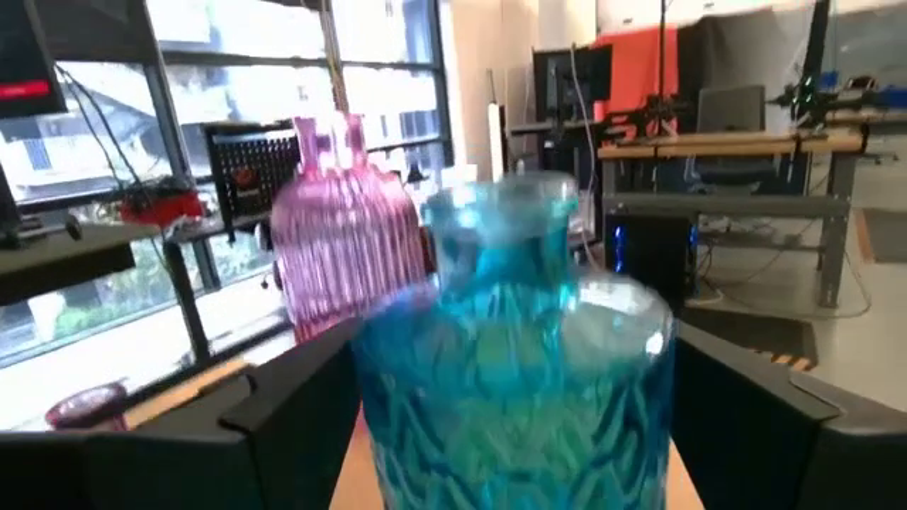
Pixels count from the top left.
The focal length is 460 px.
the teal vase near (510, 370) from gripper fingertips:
40 millimetres
